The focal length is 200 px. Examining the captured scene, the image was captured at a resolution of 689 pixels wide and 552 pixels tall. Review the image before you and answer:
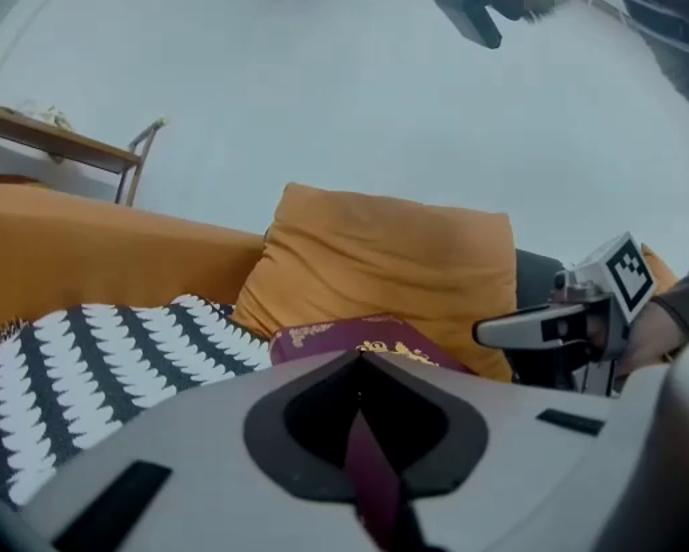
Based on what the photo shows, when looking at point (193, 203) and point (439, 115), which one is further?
point (193, 203)

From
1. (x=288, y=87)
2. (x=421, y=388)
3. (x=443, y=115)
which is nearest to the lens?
(x=421, y=388)

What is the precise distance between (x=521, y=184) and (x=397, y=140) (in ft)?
1.594

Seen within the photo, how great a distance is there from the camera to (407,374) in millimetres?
83

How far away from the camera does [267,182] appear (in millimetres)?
774

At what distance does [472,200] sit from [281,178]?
29.71 inches

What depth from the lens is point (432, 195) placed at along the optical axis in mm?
655

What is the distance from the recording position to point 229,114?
748 millimetres

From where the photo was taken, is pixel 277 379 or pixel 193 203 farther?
pixel 193 203

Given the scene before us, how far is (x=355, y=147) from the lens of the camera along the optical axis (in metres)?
0.662

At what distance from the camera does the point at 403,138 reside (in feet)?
1.958

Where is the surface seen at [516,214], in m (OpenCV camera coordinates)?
(0.631, -0.216, 0.573)

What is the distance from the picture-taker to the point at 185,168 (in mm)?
719

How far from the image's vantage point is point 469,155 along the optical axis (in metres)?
0.549

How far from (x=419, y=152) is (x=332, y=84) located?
0.469 m

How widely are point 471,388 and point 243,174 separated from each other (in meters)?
1.016

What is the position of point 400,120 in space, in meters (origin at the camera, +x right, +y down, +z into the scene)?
(0.194, -0.543, 0.569)
